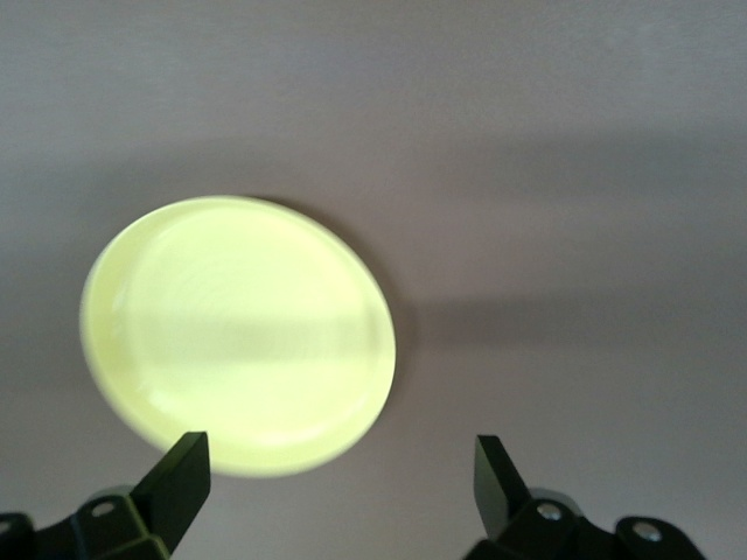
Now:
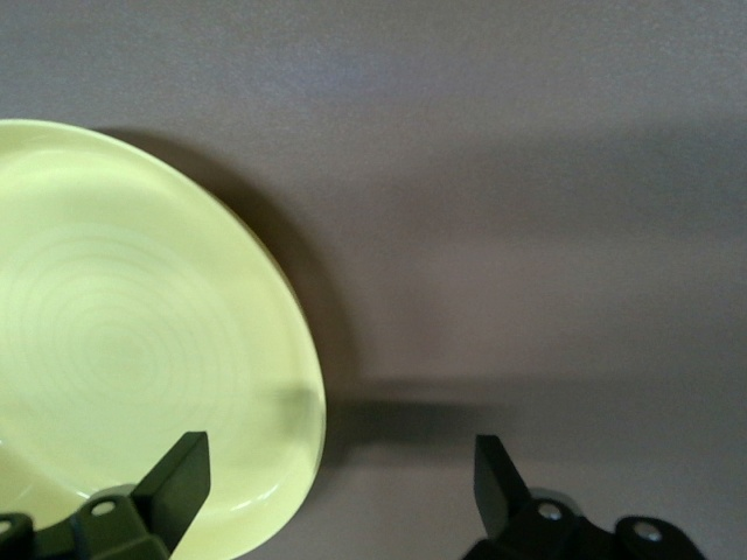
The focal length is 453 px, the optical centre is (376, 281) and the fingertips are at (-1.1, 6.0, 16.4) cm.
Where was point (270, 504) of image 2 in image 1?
[361, 412]
